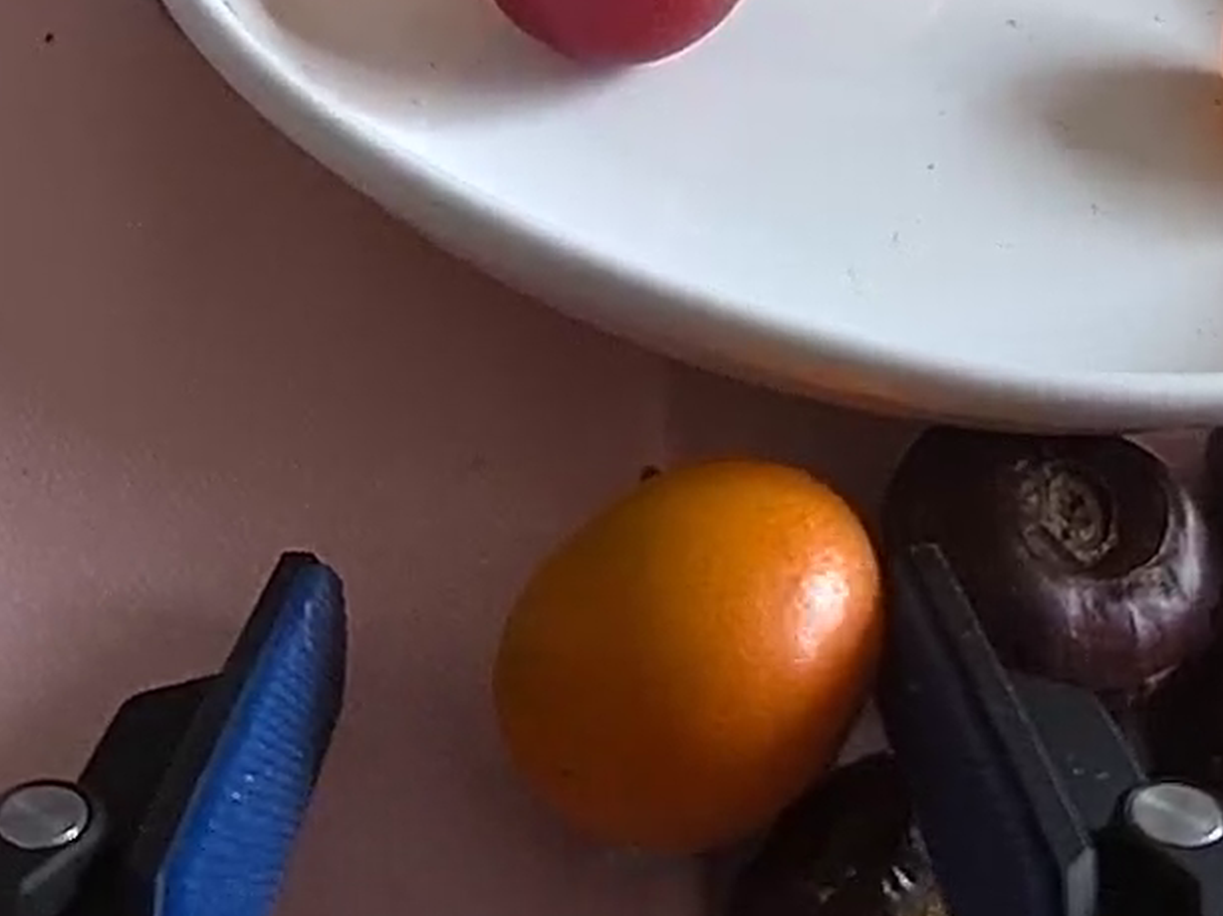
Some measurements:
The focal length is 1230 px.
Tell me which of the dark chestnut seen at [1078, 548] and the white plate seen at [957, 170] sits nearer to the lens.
dark chestnut

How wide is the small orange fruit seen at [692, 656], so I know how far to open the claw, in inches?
1.5

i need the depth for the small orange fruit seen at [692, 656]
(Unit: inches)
3.9

